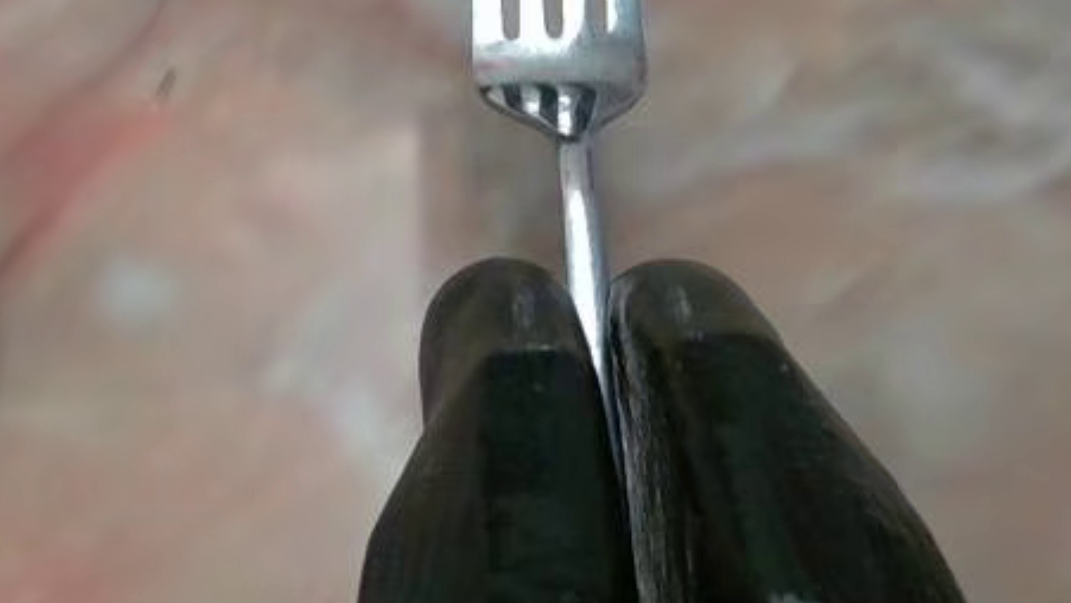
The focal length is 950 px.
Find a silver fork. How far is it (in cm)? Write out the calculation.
Position in the image: (580, 77)
Opposite edges: (492, 106), (630, 106)
Size in pixels = 630 - 492 = 138 px
Real size ≈ 1.9 cm
Distance from the camera = focal length × real size / size in pixels = 950 × 1.9 / 138 = 13.1 cm
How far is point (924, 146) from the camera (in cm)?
14.0
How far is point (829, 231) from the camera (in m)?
0.131
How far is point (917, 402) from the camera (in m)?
0.119
